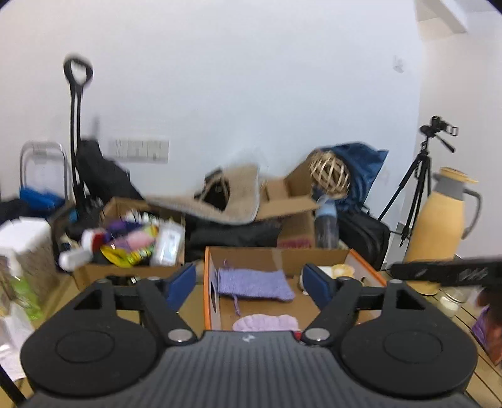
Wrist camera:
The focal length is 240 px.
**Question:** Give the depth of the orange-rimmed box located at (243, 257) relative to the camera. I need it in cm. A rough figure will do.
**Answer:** It's 46 cm away.

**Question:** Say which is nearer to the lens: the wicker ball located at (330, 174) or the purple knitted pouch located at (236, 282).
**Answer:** The purple knitted pouch, I think.

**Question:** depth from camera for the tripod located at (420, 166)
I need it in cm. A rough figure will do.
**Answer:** Roughly 88 cm.

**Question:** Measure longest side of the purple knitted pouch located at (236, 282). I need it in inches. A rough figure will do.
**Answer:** My estimate is 5 in.

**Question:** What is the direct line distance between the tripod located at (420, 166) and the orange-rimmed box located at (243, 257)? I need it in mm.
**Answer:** Just about 972 mm.

